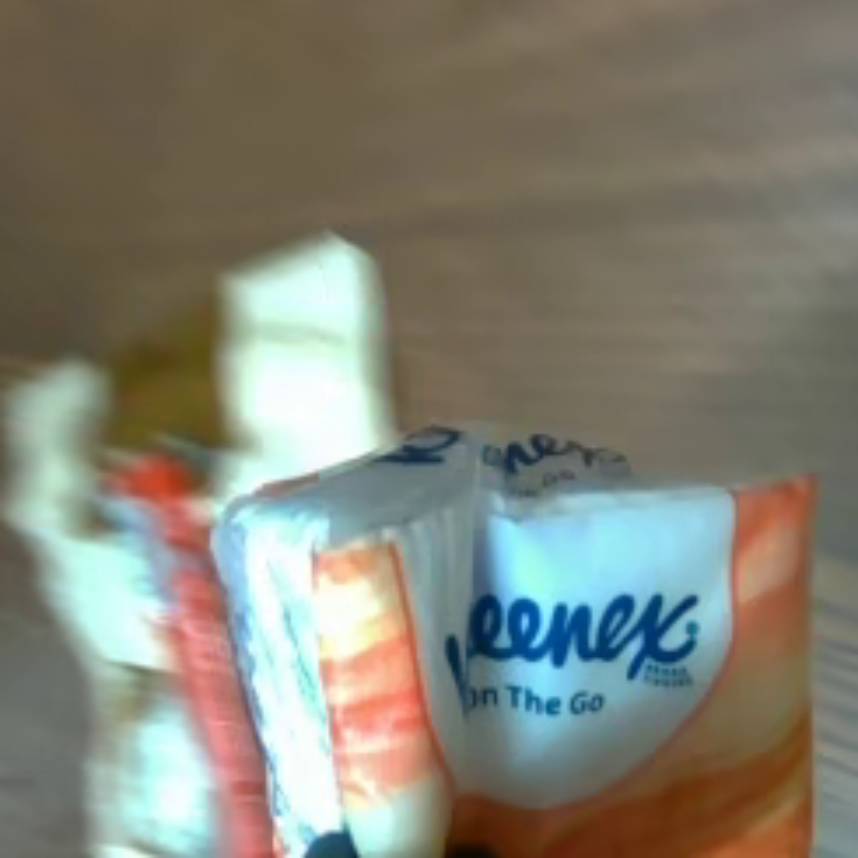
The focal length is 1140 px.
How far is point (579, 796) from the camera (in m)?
0.094
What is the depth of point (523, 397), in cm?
28.5
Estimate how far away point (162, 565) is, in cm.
31.8
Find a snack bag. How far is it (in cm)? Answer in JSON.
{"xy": [520, 628], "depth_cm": 9.1}
